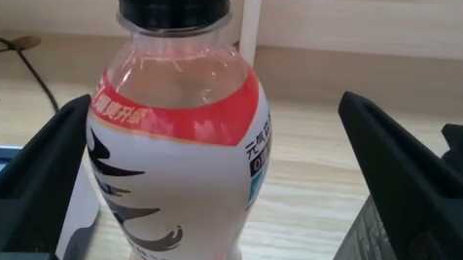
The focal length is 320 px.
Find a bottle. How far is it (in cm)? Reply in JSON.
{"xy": [180, 130], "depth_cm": 8.5}
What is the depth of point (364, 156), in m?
0.108
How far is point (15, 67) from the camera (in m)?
0.441
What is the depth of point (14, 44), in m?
0.487
